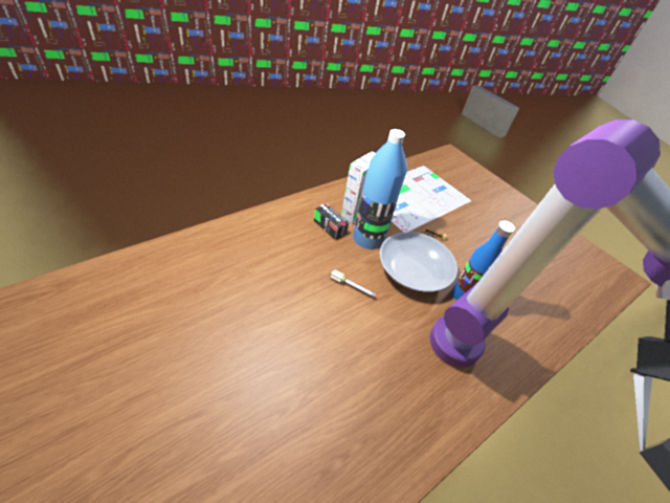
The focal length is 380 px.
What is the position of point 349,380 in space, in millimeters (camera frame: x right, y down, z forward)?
(28, 252, 732)

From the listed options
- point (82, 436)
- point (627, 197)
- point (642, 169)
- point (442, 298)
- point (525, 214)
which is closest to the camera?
point (642, 169)

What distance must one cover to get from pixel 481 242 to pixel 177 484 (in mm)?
899

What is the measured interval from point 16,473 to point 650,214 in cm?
96.4

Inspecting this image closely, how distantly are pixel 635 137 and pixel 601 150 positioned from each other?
0.046m

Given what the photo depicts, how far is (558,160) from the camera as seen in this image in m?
0.461

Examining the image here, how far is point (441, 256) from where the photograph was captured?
0.969 metres

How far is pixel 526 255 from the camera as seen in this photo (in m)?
0.564

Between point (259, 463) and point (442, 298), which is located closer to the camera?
point (259, 463)

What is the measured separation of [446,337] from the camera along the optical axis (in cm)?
78.6

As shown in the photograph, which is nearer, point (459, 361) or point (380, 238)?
point (459, 361)

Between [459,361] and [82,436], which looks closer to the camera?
[82,436]

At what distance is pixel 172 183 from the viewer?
222.1 centimetres

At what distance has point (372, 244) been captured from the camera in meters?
0.970

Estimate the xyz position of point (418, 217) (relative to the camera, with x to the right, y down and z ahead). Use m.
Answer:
(0.244, -0.100, 1.099)

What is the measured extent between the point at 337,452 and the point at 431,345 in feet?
0.968

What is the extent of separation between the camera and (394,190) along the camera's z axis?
0.847 metres

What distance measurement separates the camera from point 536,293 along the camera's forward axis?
95.3 cm

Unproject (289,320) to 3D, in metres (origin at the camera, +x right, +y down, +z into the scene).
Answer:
(-0.098, 0.147, 0.807)

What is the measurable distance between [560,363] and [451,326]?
297mm

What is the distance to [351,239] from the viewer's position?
1.001 metres

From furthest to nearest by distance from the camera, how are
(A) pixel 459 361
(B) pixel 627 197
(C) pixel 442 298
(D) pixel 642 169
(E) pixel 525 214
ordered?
1. (E) pixel 525 214
2. (C) pixel 442 298
3. (A) pixel 459 361
4. (B) pixel 627 197
5. (D) pixel 642 169

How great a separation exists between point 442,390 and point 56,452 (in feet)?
2.197
